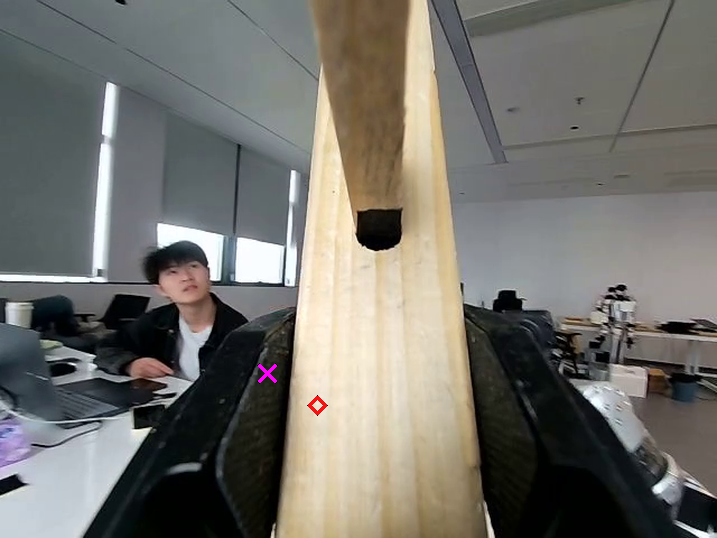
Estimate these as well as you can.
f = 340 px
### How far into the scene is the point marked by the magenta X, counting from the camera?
approx. 66 mm

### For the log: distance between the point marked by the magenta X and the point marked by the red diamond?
approx. 13 mm

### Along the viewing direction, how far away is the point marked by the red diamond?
approx. 71 mm

